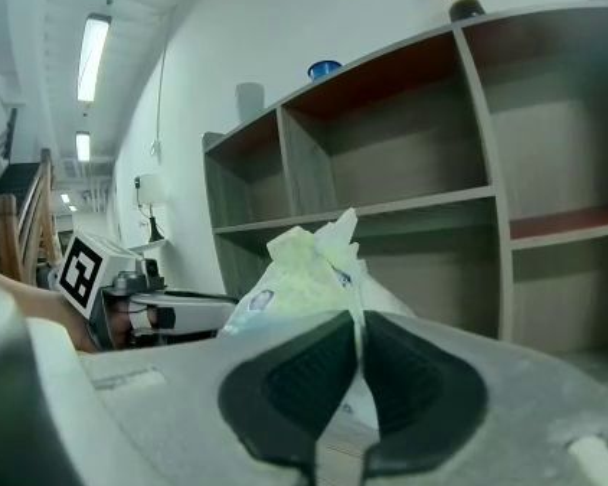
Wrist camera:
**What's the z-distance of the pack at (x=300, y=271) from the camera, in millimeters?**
Approx. 124 mm.

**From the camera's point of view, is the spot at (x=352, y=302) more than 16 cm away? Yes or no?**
No.

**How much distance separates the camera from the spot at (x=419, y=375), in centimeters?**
Approx. 6.7 cm.

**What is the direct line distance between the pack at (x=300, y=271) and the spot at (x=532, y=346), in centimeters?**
Approx. 46.7 cm.

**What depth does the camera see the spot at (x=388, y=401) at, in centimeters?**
Approx. 9.1 cm.

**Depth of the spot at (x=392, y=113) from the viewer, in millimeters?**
Approx. 335 mm.

